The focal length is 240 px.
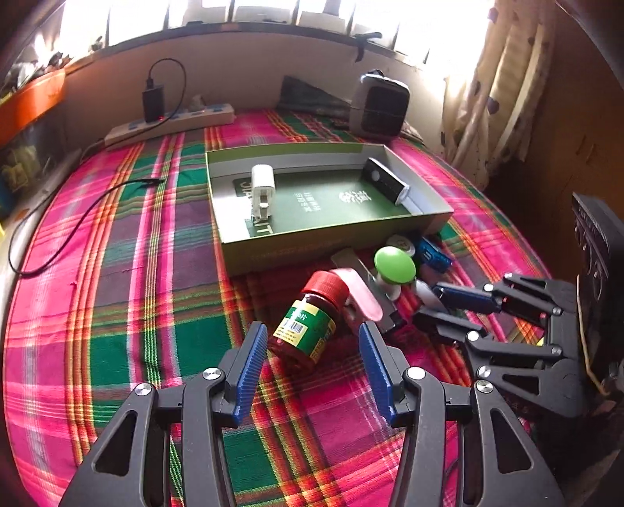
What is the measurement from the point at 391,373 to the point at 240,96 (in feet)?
1.888

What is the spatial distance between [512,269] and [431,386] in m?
0.306

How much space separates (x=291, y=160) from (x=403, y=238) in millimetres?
161

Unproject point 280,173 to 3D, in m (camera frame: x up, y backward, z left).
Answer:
(0.109, -0.270, 0.037)

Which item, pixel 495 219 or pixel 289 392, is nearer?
pixel 289 392

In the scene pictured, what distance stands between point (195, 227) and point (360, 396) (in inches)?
7.50

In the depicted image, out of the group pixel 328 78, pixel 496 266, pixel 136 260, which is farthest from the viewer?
pixel 328 78

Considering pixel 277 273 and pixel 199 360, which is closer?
pixel 199 360

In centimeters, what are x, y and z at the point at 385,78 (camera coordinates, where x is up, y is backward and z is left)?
(35.6, -34.0, -14.0)

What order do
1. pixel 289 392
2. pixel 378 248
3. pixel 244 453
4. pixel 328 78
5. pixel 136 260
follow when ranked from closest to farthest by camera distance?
pixel 244 453 < pixel 289 392 < pixel 136 260 < pixel 378 248 < pixel 328 78

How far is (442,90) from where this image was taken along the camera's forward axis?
54.9 centimetres

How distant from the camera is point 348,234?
0.185m

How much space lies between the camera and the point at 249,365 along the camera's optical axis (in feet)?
0.274

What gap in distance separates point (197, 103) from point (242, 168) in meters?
0.264

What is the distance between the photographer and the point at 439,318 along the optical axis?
0.141m

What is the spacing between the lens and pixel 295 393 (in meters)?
0.129

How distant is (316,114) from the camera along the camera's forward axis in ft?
1.561

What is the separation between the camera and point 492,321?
0.615 ft

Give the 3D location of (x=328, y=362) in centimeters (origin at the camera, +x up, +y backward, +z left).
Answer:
(-6.2, -14.6, -1.1)

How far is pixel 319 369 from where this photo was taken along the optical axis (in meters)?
0.142

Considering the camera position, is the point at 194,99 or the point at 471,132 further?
the point at 471,132

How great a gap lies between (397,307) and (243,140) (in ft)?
1.013

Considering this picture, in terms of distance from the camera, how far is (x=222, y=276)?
0.172 metres
